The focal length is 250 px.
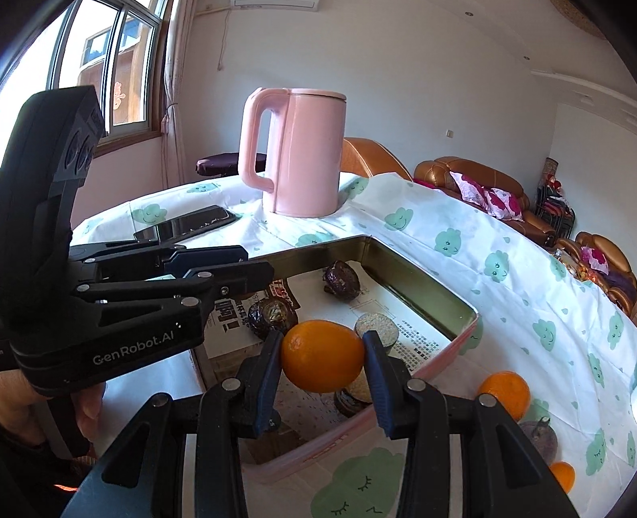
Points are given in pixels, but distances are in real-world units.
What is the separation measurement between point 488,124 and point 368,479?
361.3cm

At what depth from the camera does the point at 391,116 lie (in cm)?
216.4

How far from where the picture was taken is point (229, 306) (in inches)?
7.98

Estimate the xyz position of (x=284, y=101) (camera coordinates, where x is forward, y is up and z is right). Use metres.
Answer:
(0.313, 0.236, -0.051)

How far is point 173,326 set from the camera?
7.4 cm

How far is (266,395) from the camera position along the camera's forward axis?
0.075 metres

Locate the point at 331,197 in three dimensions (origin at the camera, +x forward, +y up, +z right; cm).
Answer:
(42.1, 10.7, 2.2)

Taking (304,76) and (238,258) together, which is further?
(304,76)

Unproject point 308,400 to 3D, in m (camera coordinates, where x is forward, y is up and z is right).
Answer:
(0.143, -0.093, -0.007)

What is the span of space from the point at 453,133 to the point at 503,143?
1000 mm

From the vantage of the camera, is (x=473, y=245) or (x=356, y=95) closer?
(x=473, y=245)

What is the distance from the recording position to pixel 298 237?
0.330 meters

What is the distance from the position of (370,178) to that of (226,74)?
2.151 meters

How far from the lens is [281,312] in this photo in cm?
17.9

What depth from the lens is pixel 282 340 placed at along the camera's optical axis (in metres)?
0.109

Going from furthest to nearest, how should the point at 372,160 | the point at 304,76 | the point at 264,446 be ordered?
the point at 304,76, the point at 372,160, the point at 264,446

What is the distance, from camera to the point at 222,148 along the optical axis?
202.5 cm

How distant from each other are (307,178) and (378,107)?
7.569ft

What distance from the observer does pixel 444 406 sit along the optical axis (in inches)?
2.34

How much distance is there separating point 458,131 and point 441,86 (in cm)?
59.5

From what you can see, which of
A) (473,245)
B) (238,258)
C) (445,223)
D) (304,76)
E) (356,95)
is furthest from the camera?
(356,95)

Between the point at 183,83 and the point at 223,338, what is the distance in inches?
97.24

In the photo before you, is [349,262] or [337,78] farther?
[337,78]
